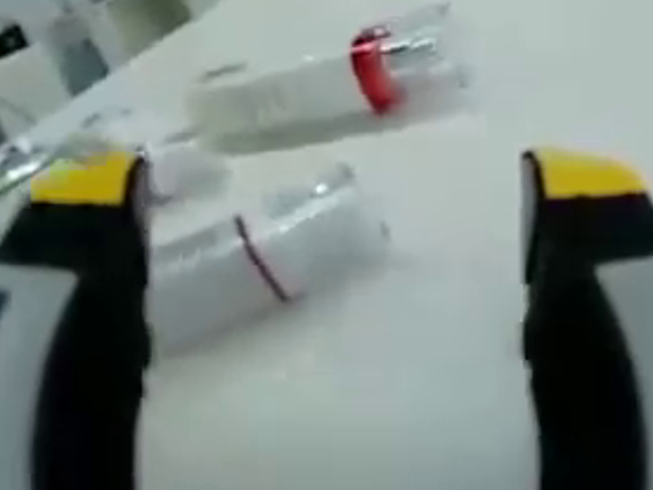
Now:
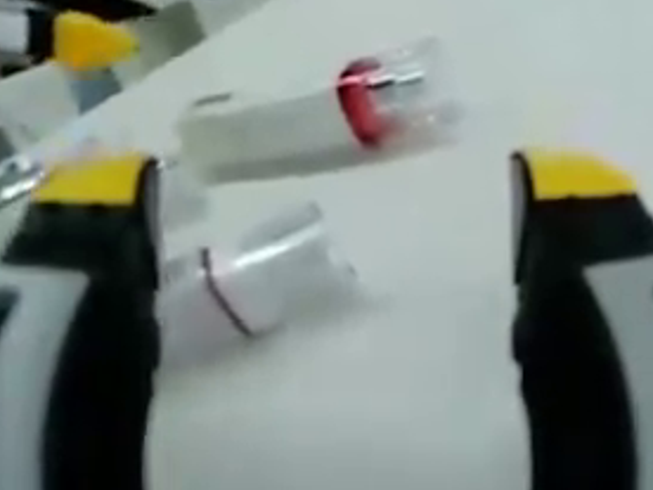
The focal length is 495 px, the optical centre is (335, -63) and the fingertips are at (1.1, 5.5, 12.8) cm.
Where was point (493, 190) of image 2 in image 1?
[503, 168]
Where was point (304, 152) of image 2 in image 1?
[318, 120]
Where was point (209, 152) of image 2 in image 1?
[223, 123]
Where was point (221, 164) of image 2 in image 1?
[236, 134]
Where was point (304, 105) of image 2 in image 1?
[317, 73]
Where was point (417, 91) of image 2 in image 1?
[428, 57]
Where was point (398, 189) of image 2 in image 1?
[413, 154]
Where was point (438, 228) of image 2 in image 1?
[458, 188]
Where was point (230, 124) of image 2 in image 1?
[243, 94]
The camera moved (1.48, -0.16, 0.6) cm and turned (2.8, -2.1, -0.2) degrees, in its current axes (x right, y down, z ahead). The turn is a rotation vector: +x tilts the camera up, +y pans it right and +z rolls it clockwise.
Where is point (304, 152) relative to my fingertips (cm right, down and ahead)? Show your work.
In image 1: (318, 120)
Lens distortion: large, but it has little effect on this depth
Without the rotation = (318, 120) rotated by (-2.8, 2.1, 0.2) degrees = (335, 148)
Shift in x = 335 - 304 = 31 px
Pixels from centre = 335 - 335 = 0 px
Depth = (focal length * move right - pixels from centre * move ahead) / shift = (495 * 1.48 - 0 * 0.6) / 31 = (732.6 - 0) / 31 = 732.6 / 31 = 23.6 cm
Right of the camera ~ -1.6 cm
Down from the camera ~ 11.0 cm
Offset = (right, down, depth) - fingertips = (-1.6, 11.0, 23.6) - (1.1, 5.5, 12.8) = (-2.7, 5.5, 10.8) cm
If I closed now, would that point be between the fingertips? no
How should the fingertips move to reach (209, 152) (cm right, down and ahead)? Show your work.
In image 1: (223, 123)
Lens distortion: too large to triangulate
Estimated depth ~ 25.4 cm
Right of the camera ~ -7.1 cm
Down from the camera ~ 12.1 cm
Offset = (right, down, depth) - fingertips = (-7.1, 12.1, 25.4) - (1.1, 5.5, 12.8) = (-8.2, 6.6, 12.6) cm
If I closed now, would that point be between the fingertips? no
